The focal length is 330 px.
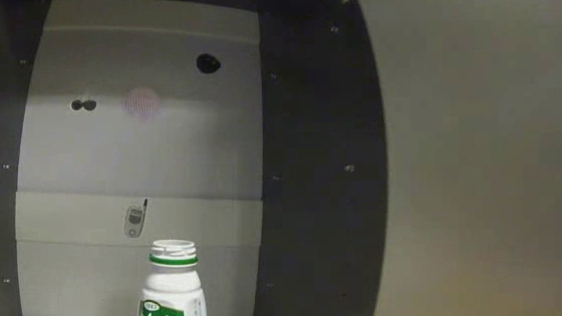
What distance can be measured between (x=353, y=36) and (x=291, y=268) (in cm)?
29.1

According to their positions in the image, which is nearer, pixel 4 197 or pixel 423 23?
pixel 423 23

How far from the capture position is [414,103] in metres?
0.21

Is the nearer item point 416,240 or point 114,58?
point 416,240

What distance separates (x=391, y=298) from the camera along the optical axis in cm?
20.5

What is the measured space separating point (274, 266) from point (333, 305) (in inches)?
5.78

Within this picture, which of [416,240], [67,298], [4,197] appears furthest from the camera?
[67,298]

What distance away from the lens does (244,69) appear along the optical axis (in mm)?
504

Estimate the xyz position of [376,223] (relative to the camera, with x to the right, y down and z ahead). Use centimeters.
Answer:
(7.8, 5.4, 24.1)

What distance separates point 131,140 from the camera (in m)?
0.40

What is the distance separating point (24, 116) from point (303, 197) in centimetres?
39.4

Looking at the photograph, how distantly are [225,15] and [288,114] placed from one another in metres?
0.26

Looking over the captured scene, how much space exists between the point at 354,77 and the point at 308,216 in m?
0.17

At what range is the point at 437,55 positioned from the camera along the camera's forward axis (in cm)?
19.1

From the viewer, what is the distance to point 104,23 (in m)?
0.41

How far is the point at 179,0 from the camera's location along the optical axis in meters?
0.47

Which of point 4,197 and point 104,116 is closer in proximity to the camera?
point 4,197

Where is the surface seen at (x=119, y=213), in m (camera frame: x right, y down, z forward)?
(-0.211, 0.082, 0.378)

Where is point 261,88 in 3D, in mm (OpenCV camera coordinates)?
(-27, -127, 511)

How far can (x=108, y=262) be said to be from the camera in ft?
1.18

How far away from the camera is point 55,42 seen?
0.37m

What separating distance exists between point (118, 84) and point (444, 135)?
1.352 feet

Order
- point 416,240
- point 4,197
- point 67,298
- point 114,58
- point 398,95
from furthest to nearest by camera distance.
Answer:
point 114,58 > point 67,298 > point 4,197 > point 398,95 > point 416,240
